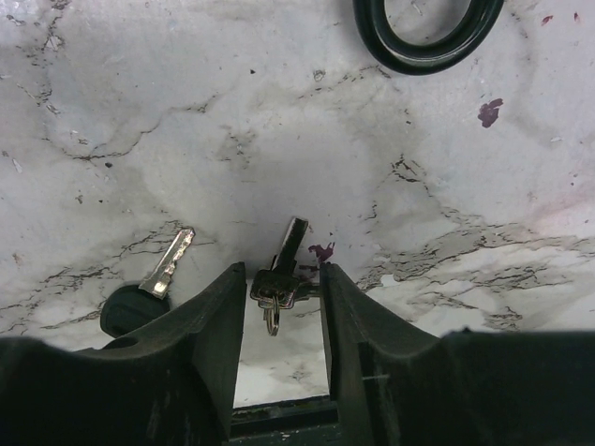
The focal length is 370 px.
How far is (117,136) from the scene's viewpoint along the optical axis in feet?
0.402

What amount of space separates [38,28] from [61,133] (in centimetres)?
3.1

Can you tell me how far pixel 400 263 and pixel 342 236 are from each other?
0.030 meters

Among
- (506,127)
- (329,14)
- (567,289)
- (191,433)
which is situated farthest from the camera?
(567,289)

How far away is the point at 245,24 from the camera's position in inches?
4.27

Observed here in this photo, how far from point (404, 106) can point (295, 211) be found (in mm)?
53

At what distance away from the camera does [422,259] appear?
155 mm

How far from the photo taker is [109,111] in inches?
4.67

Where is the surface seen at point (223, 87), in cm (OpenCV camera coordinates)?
(-2.4, -4.3, 11.7)

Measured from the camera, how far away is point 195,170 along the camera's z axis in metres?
0.130

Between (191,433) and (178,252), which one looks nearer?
(191,433)

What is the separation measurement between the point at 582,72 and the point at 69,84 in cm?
16.6

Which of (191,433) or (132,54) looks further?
(132,54)

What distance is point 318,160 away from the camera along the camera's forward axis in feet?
0.429

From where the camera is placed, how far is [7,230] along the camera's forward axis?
0.451 feet

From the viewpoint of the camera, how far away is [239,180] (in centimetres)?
13.3

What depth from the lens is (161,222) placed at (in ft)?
0.458

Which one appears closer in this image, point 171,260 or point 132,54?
point 132,54

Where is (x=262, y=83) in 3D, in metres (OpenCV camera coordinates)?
(-0.011, -0.044, 0.117)

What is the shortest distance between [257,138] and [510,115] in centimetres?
8.8

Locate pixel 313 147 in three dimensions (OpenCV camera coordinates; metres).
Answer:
(0.006, -0.026, 0.128)

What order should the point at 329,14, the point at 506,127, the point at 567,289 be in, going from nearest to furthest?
the point at 329,14 < the point at 506,127 < the point at 567,289

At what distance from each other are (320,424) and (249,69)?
0.197m
